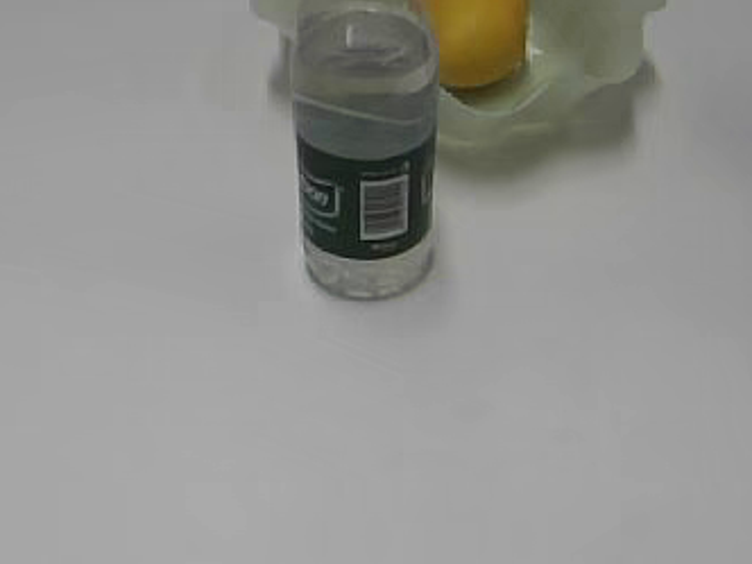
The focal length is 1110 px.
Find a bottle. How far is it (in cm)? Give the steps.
Pixel: (365, 50)
Edge pixels: (293, 100), (436, 100)
Apparent size = 436 - 293 = 143 px
True size ≈ 5.6 cm
Depth = focal length × true size / apparent size = 1110 × 5.6 / 143 = 43.5 cm
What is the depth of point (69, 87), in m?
0.605
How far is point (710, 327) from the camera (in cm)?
48.9
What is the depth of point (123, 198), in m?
0.543
